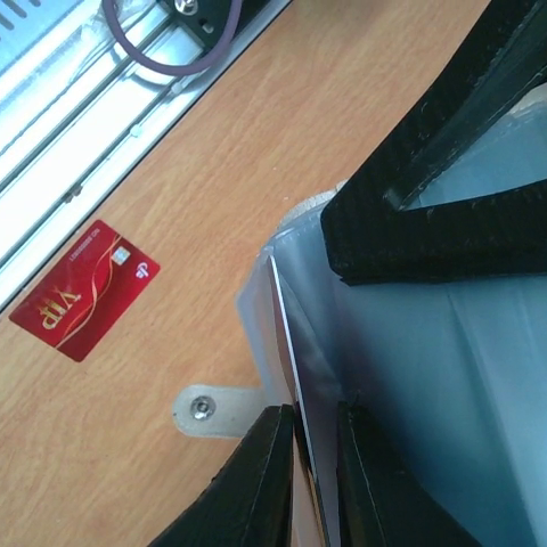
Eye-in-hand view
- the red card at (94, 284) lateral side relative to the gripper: Left
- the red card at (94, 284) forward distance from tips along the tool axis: 197 mm
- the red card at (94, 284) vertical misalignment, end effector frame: Down: 69 mm
